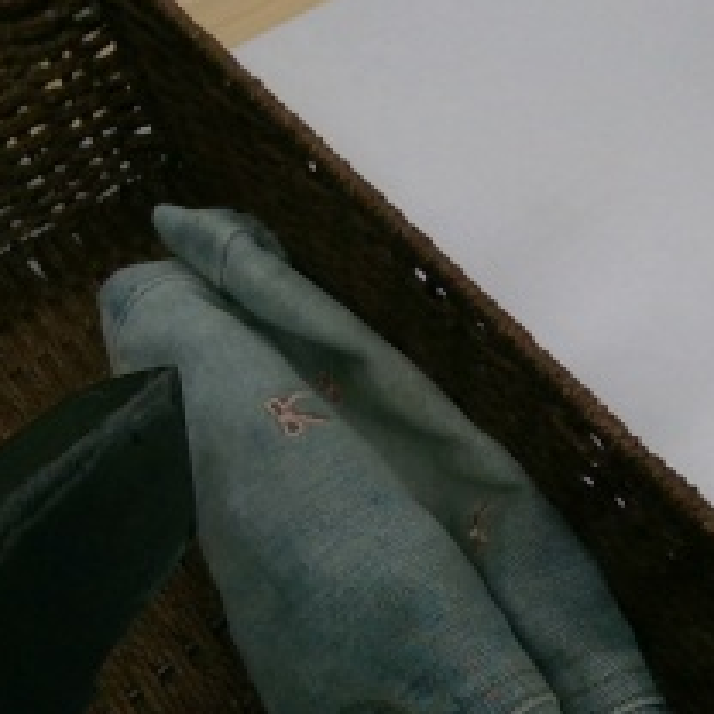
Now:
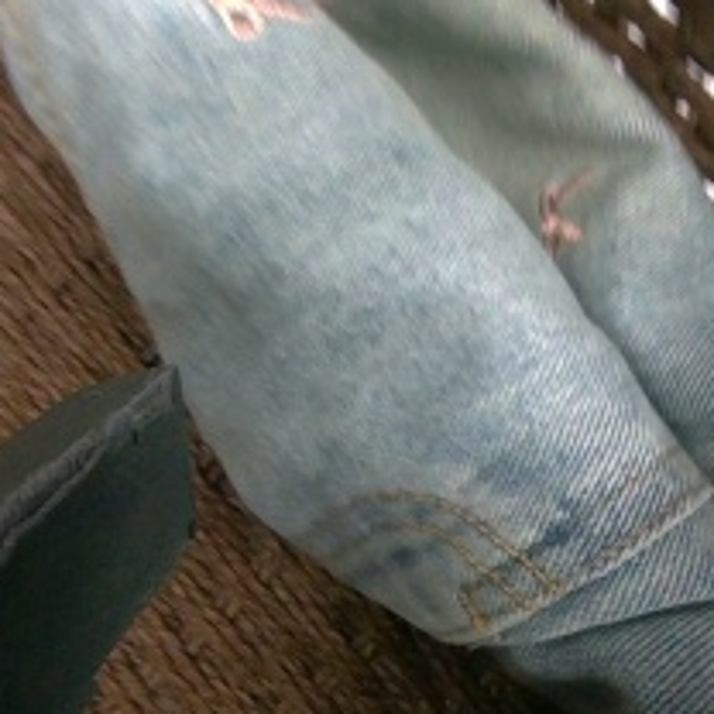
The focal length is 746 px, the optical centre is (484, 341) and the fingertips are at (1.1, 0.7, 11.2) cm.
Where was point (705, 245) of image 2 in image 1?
[557, 545]
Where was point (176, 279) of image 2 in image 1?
[245, 572]
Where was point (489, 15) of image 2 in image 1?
[427, 418]
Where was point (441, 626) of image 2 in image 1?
out of view
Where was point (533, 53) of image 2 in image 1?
[453, 439]
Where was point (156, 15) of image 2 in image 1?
[247, 426]
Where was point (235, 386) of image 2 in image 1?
[274, 638]
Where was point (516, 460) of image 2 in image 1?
[431, 675]
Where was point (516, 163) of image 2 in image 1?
[449, 497]
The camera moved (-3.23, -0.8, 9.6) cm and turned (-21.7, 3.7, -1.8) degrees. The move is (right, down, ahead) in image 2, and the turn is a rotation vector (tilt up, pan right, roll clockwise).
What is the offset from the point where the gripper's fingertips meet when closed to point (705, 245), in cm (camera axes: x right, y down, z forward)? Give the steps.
Match in image 1: (557, 545)
Lens distortion: small
Without the rotation = (557, 545) rotated by (21.7, -3.7, 1.8) degrees = (505, 258)
Parallax in x = 505 - 705 = -200 px
Pixels from centre = 505 - 484 = 21 px
Depth = (focal length · move right - pixels from centre · move ahead) / parallax = (746 · (-3.23) - 21 · 9.6) / (-200) = (-2409.58 - 201.6) / (-200) = -2611.18 / (-200) = 13.1 cm
Right of the camera = (x - centre x) · depth / focal length = (705 - 484) · 13.1 / 746 = 3.9 cm
Down from the camera = (y - centre y) · depth / focal length = (245 - 341) · 13.1 / 746 = -1.7 cm
Offset = (right, down, depth) - fingertips = (3.9, -1.7, 13.1) - (1.1, 0.7, 11.2) = (2.8, -2.4, 1.9) cm
If I closed now, would that point be between the fingertips? no
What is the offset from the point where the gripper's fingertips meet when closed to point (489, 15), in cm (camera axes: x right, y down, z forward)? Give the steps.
Match in image 1: (427, 418)
Lens distortion: small
Without the rotation = (427, 418) rotated by (21.7, -3.7, 1.8) degrees = (377, 127)
Parallax in x = 377 - 489 = -112 px
Pixels from centre = 377 - 484 = -107 px
Depth = (focal length · move right - pixels from centre · move ahead) / parallax = (746 · (-3.23) - (-107) · 9.6) / (-112) = (-2409.58 - (-1027.2)) / (-112) = -1382.38 / (-112) = 12.3 cm
Right of the camera = (x - centre x) · depth / focal length = (489 - 484) · 12.3 / 746 = 0.1 cm
Down from the camera = (y - centre y) · depth / focal length = (15 - 341) · 12.3 / 746 = -5.4 cm
Offset = (right, down, depth) - fingertips = (0.1, -5.4, 12.3) - (1.1, 0.7, 11.2) = (-1.0, -6.1, 1.1) cm
If I closed now, would that point be between the fingertips? no
